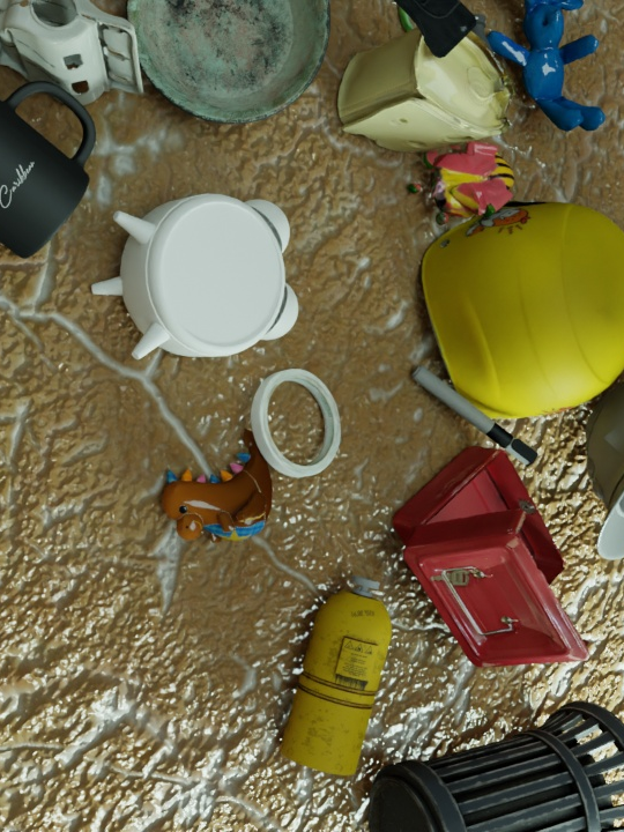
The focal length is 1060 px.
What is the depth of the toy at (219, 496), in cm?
87.8
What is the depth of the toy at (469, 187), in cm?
97.6
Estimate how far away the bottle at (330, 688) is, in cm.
93.1
